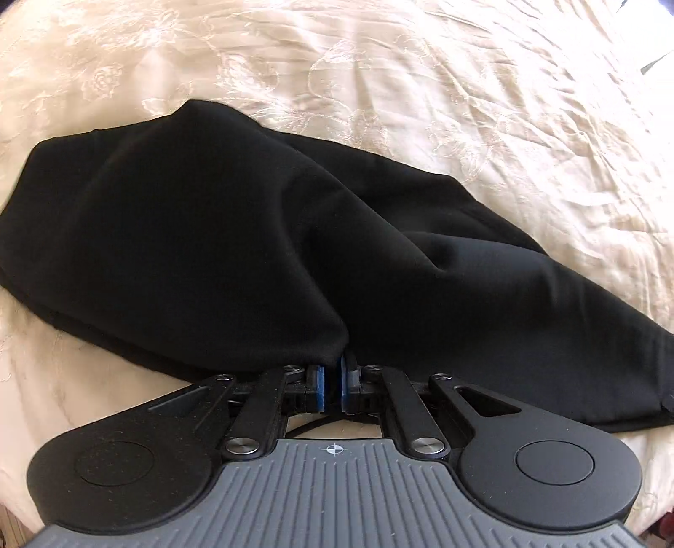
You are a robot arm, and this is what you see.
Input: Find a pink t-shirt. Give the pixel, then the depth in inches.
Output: Pink t-shirt not found
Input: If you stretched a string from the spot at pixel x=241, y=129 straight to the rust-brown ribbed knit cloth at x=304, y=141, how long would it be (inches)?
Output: No rust-brown ribbed knit cloth in view
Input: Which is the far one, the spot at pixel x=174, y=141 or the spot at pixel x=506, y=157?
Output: The spot at pixel x=506, y=157
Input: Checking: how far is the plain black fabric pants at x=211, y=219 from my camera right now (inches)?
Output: 4.7 in
